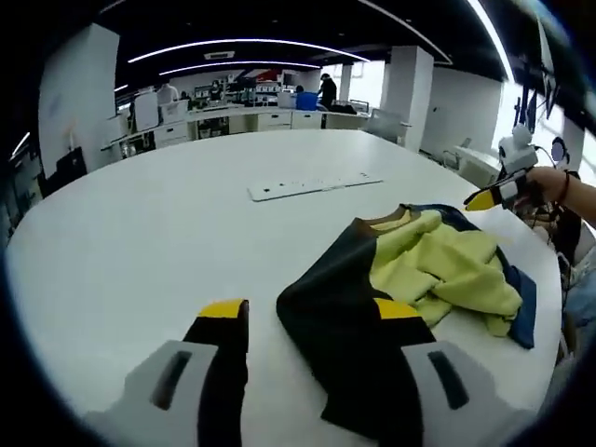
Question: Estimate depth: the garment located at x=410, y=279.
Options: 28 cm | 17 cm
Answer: 17 cm

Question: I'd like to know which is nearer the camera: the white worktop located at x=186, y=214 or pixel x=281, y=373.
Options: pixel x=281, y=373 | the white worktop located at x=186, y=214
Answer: pixel x=281, y=373

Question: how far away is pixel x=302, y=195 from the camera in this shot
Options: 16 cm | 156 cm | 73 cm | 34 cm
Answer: 34 cm

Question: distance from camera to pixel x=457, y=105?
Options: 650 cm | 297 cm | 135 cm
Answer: 297 cm

